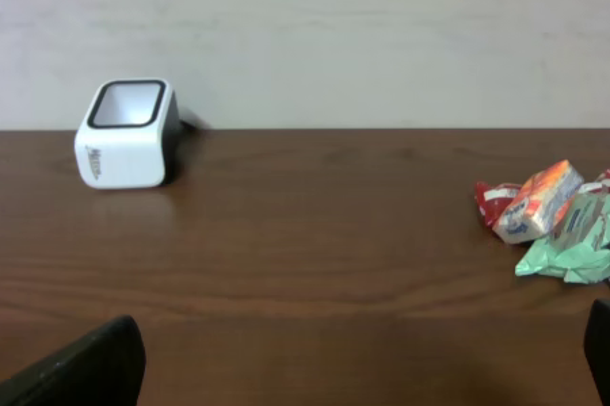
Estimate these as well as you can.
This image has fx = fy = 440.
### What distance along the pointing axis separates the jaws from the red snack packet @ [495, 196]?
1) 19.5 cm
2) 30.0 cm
2) 30.0 cm

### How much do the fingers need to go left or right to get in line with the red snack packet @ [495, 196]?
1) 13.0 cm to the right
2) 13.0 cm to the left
1) 13.0 cm to the right

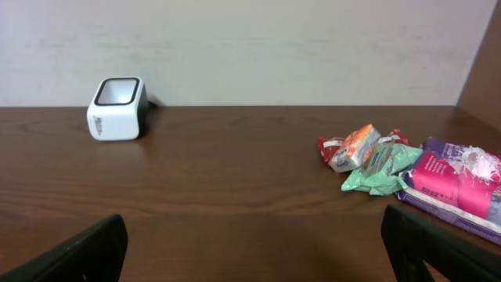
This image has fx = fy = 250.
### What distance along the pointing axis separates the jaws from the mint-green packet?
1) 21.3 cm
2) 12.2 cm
1) 21.3 cm

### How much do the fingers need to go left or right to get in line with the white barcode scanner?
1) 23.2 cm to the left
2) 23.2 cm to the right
1) 23.2 cm to the left

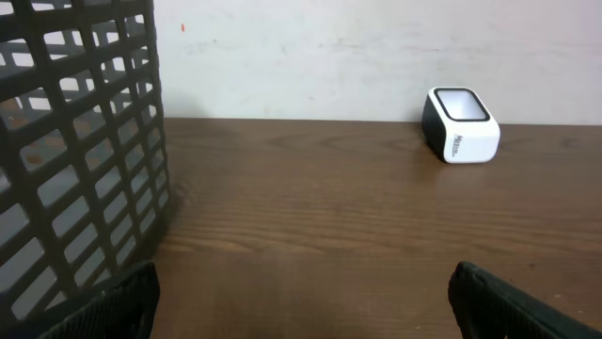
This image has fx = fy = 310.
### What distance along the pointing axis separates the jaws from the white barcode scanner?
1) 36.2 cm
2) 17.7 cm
1) 36.2 cm

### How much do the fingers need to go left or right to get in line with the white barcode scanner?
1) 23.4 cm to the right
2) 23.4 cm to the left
1) 23.4 cm to the right

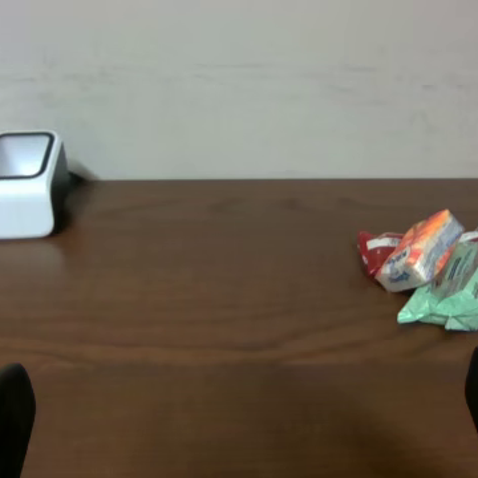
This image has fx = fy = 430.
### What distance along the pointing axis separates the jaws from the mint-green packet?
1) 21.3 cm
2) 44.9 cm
1) 21.3 cm

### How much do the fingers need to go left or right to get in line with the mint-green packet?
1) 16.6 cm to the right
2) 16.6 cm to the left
1) 16.6 cm to the right

